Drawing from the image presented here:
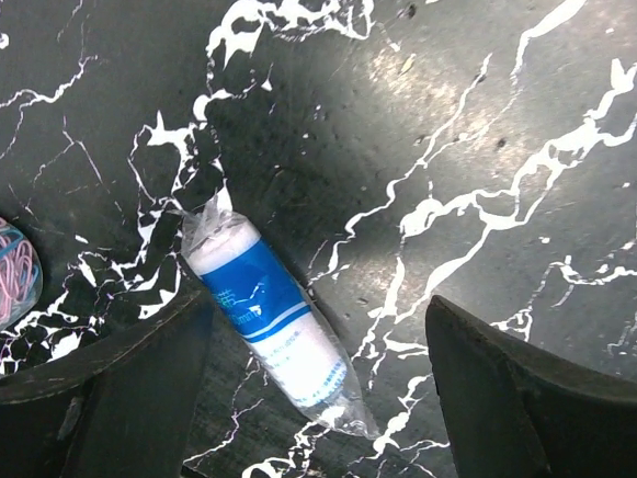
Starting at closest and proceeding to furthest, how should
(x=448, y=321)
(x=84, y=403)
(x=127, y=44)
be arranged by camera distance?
(x=84, y=403), (x=448, y=321), (x=127, y=44)

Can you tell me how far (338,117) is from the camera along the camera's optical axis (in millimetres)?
177

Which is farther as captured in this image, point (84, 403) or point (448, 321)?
point (448, 321)

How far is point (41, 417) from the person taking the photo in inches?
2.32

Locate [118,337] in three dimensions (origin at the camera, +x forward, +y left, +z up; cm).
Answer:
(10.3, 4.8, -2.4)

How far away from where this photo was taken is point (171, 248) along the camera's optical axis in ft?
0.64

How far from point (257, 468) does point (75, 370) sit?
18.2 centimetres

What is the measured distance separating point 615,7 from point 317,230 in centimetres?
14.4

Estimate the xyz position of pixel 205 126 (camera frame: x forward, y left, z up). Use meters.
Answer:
(0.179, 0.047, 0.046)

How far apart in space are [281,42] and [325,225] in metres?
0.08

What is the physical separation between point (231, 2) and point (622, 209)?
18.4 centimetres

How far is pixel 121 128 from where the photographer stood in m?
0.18

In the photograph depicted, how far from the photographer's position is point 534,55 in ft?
0.55

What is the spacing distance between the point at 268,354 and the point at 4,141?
143 mm

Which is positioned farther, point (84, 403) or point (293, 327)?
point (293, 327)

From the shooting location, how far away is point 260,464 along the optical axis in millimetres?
232

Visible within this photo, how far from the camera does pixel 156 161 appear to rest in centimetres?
18.4

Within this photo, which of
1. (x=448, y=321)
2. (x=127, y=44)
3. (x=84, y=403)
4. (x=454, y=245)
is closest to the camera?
(x=84, y=403)

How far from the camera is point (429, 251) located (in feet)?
0.63

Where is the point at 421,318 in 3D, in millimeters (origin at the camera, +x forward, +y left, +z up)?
(203, -49, -38)

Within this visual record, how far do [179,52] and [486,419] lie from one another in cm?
16.5

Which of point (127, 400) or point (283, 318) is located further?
point (283, 318)

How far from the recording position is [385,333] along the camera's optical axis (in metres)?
0.21
